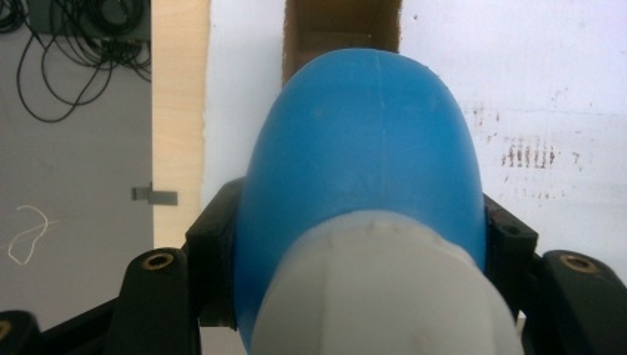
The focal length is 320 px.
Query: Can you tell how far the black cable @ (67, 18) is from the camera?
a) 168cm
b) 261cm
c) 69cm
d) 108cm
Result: d
